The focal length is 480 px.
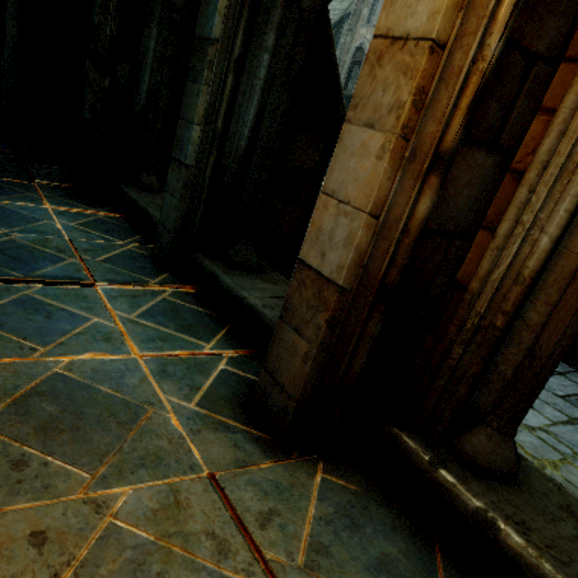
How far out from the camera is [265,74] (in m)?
3.94

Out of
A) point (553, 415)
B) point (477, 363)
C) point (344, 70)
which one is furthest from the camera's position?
point (344, 70)

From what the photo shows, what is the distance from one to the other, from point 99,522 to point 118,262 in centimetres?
302

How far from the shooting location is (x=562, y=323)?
2264 millimetres

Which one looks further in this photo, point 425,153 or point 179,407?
point 179,407

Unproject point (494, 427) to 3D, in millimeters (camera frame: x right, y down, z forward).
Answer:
(961, 680, 2435)

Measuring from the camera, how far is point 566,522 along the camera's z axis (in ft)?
7.51

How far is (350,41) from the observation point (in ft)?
141

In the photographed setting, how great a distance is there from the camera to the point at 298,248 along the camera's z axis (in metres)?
5.13

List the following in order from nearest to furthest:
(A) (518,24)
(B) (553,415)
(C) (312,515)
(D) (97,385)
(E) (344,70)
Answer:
(A) (518,24) < (C) (312,515) < (D) (97,385) < (B) (553,415) < (E) (344,70)

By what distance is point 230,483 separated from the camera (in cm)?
219

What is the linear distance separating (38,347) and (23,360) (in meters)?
0.20

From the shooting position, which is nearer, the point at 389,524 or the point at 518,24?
the point at 518,24

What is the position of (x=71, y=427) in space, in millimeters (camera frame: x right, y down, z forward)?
(-1072, 684, 2198)

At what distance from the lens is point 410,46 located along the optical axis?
6.90ft

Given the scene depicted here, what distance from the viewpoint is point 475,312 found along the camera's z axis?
2.41 metres

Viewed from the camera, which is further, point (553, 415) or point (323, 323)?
point (553, 415)

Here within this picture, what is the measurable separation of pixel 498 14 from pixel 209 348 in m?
2.38

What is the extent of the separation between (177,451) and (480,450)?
4.81 ft

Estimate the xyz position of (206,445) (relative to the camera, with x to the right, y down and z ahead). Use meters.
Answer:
(-0.44, 0.83, 2.42)

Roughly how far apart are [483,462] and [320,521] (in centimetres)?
83

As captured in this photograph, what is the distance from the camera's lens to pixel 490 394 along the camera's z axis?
2.47 meters

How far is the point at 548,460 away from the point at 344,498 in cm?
384
